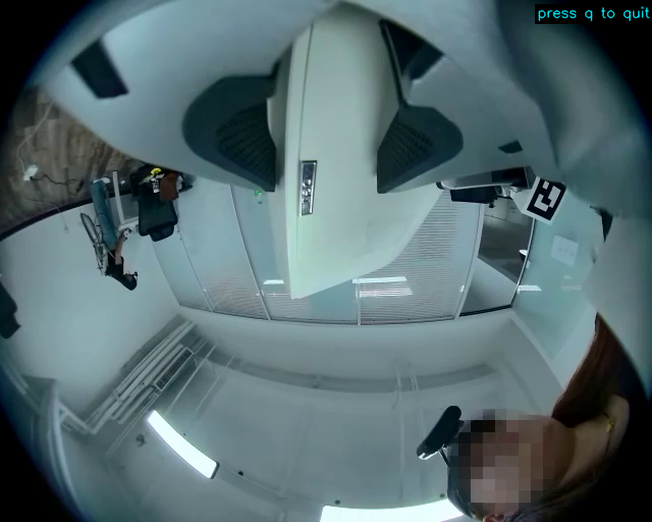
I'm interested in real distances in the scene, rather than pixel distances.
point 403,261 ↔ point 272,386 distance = 2.39 m
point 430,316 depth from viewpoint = 1.40 m
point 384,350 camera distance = 1.66 m
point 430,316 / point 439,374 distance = 1.25 m
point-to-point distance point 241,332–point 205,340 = 1.39 m
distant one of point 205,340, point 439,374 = point 205,340
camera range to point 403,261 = 1.23 m
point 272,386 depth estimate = 1.82 m
